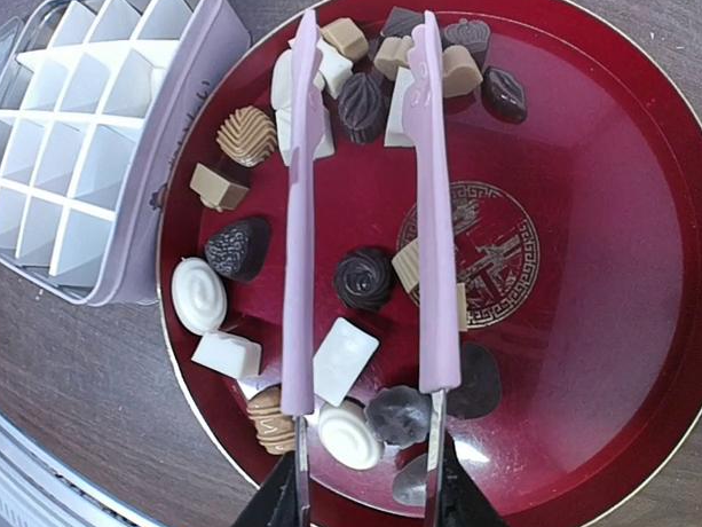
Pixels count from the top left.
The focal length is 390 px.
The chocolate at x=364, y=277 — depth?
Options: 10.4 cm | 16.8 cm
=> 16.8 cm
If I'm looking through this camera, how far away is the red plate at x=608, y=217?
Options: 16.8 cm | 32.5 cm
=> 16.8 cm
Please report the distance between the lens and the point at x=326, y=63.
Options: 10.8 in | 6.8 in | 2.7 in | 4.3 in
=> 6.8 in
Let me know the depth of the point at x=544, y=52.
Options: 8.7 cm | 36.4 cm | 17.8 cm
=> 17.8 cm
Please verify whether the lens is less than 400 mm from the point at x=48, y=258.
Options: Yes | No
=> Yes
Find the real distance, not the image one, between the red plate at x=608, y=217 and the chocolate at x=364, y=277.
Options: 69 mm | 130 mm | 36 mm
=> 130 mm
